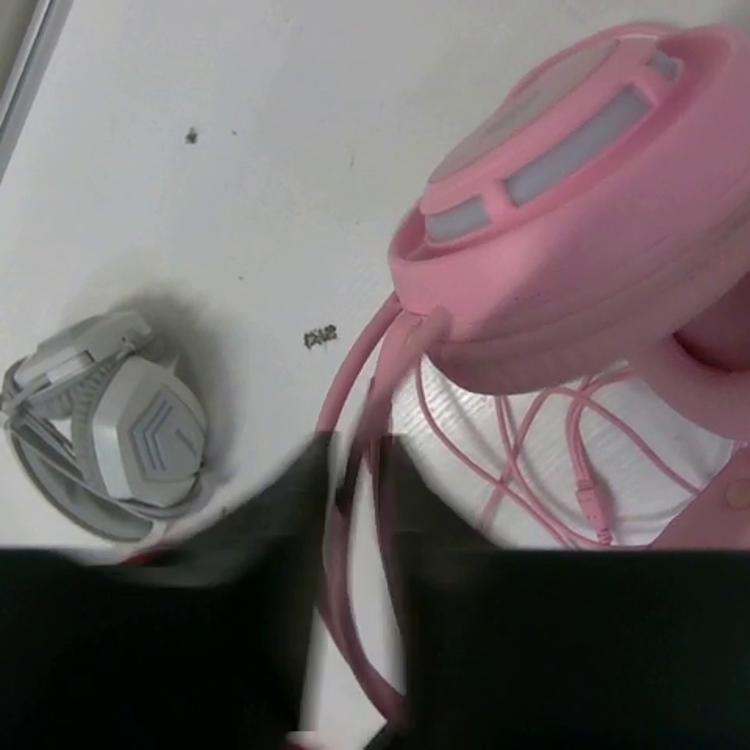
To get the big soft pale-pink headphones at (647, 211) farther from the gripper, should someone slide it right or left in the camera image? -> right
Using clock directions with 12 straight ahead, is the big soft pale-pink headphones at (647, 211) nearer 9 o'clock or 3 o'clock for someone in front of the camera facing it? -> 9 o'clock
